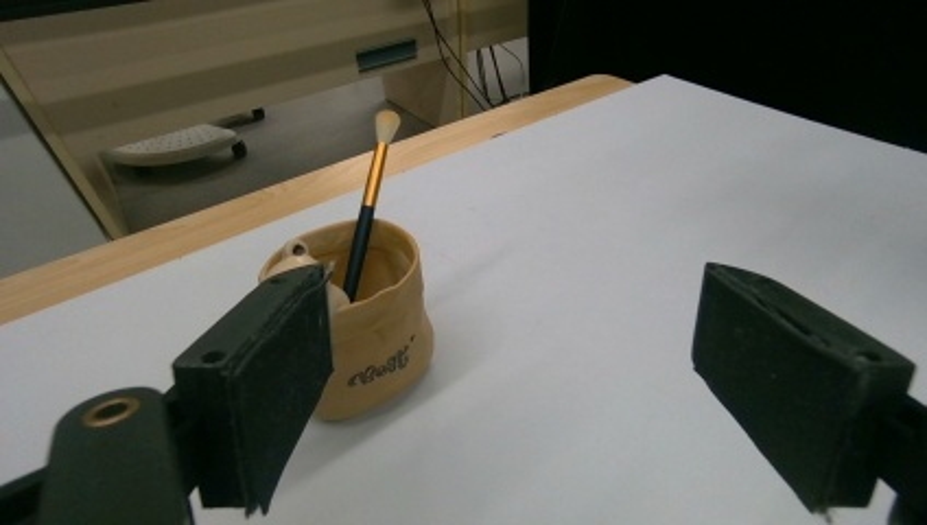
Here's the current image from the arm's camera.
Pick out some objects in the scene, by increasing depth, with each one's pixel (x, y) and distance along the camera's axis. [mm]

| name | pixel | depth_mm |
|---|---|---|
| tan ceramic cup | [383, 337] | 226 |
| makeup brush | [361, 237] | 253 |

